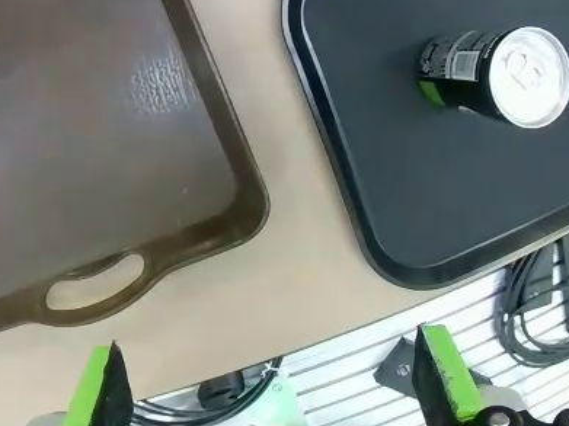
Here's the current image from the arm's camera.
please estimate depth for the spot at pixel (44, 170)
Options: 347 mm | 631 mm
347 mm
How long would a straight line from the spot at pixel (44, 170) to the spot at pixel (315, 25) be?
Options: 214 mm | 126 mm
214 mm
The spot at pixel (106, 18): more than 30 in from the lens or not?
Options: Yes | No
No
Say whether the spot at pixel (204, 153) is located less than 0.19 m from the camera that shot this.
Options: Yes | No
No
